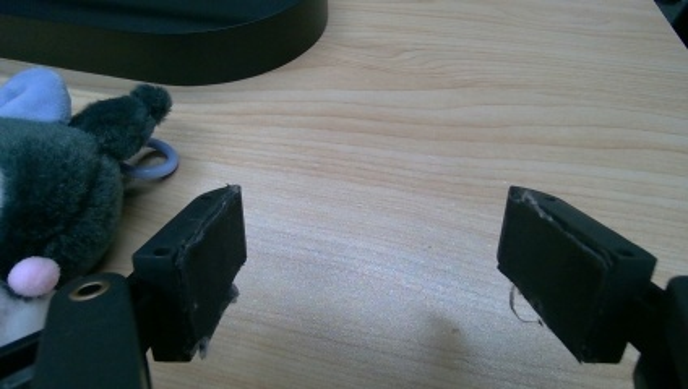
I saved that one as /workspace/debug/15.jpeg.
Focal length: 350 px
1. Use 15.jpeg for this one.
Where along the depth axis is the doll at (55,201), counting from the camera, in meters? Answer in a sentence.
The doll at (55,201) sits about 0.097 m away.
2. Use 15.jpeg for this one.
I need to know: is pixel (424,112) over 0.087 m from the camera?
Yes
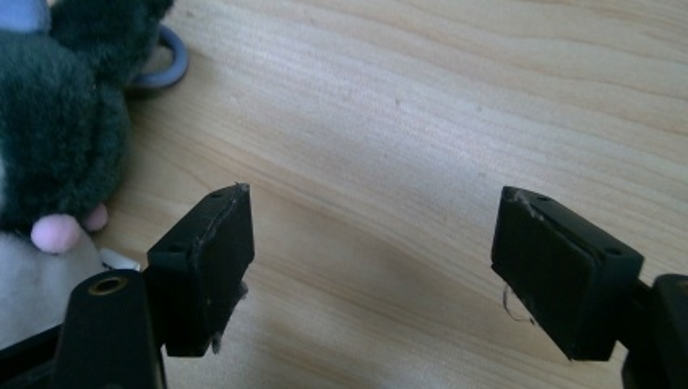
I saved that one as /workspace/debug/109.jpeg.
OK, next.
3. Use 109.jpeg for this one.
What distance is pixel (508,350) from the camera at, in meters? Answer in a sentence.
It's about 0.131 m away.
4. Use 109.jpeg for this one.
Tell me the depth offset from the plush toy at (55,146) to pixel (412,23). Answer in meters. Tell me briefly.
0.056 m farther.
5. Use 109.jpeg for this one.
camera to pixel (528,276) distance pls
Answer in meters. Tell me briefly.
Around 0.083 m.
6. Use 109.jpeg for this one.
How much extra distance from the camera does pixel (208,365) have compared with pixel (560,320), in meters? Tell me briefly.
0.049 m.
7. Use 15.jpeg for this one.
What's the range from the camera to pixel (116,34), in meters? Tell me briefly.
Depth: 0.170 m.
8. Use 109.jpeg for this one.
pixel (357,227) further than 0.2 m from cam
No
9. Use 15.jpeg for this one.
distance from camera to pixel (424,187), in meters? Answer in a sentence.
It's about 0.152 m away.
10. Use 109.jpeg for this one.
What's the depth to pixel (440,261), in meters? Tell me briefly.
Approximately 0.132 m.
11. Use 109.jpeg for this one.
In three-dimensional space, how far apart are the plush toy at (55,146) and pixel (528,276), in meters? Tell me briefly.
0.118 m or so.
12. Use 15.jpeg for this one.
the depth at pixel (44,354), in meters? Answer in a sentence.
The camera is 0.049 m from pixel (44,354).
